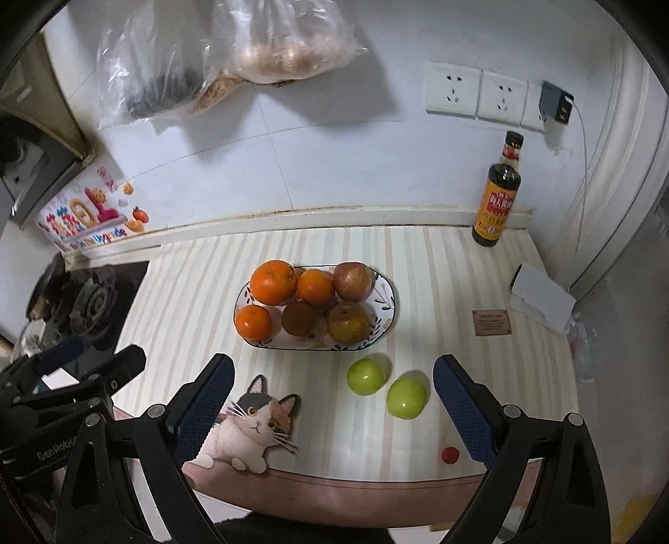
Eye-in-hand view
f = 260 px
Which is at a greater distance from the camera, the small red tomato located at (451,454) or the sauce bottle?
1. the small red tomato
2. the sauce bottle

2

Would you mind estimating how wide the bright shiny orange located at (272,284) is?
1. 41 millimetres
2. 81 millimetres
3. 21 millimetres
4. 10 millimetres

2

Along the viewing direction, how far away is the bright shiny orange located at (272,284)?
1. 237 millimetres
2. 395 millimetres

2

